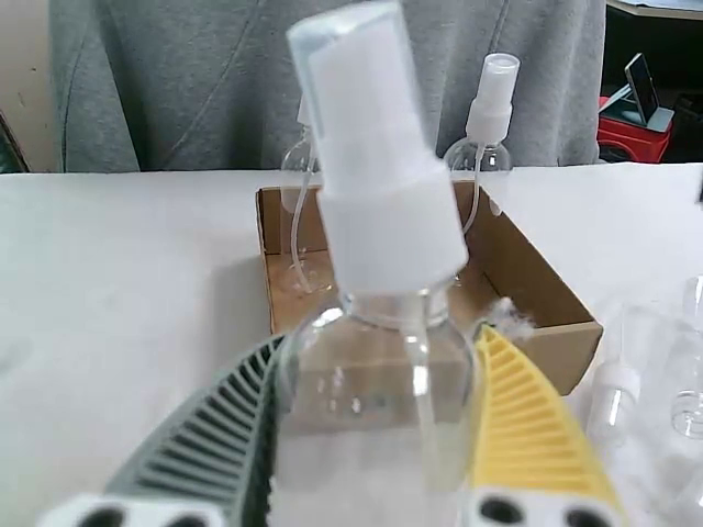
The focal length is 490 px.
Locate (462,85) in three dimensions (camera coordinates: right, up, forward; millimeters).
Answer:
(108, 177, 490)

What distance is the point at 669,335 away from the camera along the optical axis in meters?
0.308

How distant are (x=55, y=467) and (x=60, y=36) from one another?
0.367m

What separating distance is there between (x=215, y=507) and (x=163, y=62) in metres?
0.472

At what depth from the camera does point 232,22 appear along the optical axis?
0.433 m

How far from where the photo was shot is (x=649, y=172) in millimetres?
520

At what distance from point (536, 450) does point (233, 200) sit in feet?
1.399

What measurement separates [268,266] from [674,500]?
27.9cm

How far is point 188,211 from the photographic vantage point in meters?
0.459

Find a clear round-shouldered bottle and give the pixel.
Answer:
[379, 423]

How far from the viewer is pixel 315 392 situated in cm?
10.1

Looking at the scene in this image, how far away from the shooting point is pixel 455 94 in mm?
494

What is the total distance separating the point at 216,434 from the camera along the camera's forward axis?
9.1 cm

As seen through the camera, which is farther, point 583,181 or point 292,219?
point 583,181

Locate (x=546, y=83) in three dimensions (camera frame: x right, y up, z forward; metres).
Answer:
(0.191, 0.179, 0.494)

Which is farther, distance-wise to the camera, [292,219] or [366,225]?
[292,219]

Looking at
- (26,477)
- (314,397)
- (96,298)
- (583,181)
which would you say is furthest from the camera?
(583,181)

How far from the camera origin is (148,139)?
51.2 cm
